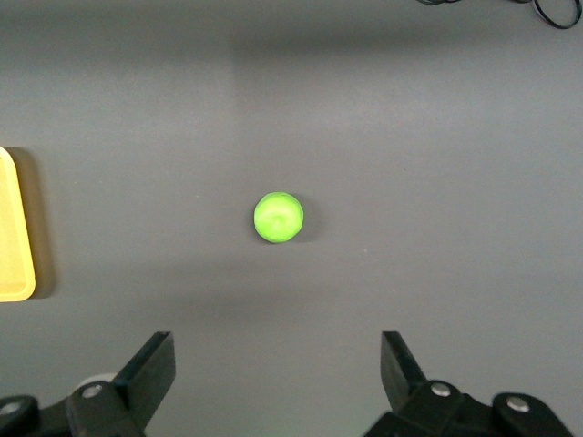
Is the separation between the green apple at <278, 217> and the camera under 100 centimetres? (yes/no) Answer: yes
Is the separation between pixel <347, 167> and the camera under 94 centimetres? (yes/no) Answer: yes
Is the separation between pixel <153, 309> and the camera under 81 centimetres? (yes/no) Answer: yes
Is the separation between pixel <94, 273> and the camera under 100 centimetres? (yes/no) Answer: yes
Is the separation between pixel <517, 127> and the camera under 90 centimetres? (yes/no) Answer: yes
